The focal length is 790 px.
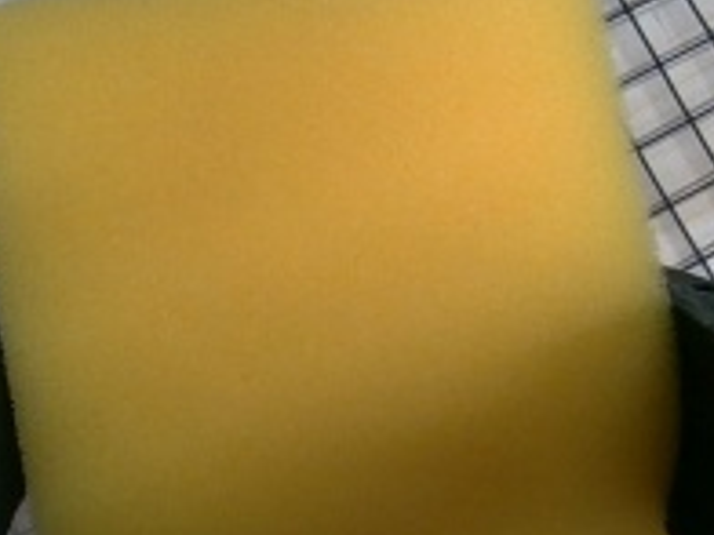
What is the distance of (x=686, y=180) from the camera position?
6.67 inches

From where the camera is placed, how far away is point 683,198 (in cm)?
16.9

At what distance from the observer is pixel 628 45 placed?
0.559ft

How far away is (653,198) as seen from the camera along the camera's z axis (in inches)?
6.59

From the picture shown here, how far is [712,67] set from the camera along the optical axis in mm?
173
